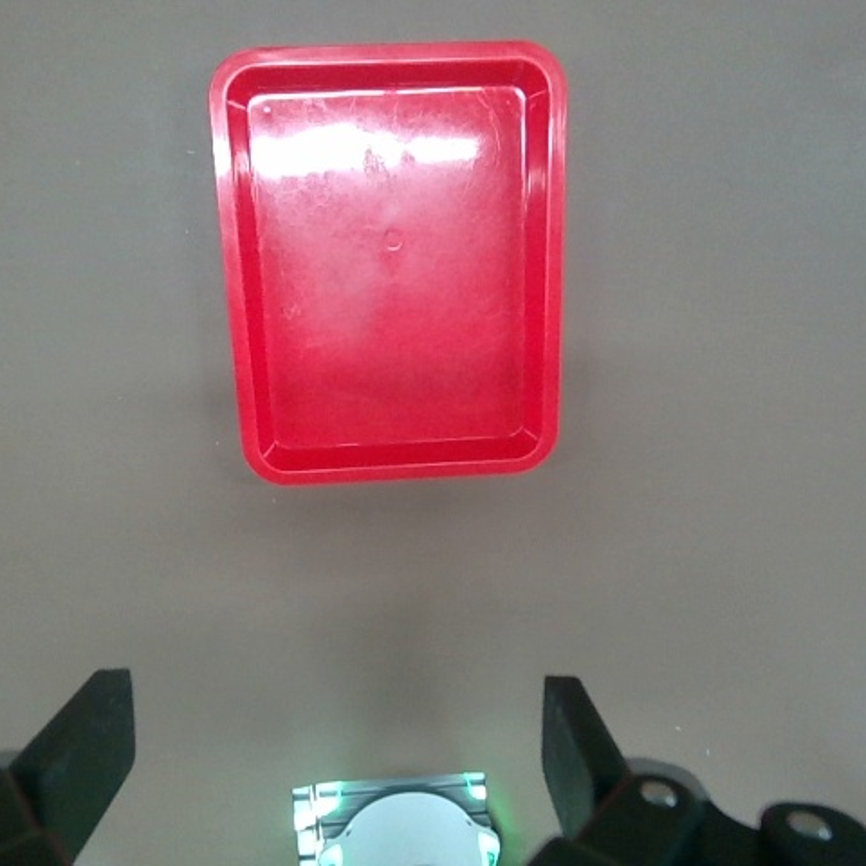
how wide the plain red tray is? (Unit: meters) Leave out the unit. Answer: 0.264
How far from the camera would you say the brown table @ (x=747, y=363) is? (Unit: meters) Leave out the unit. Answer: 0.607
How much distance lies between the plain red tray @ (x=397, y=264) and the brown table, point to point? (Unit: meters) Leave out the unit. Answer: 0.318
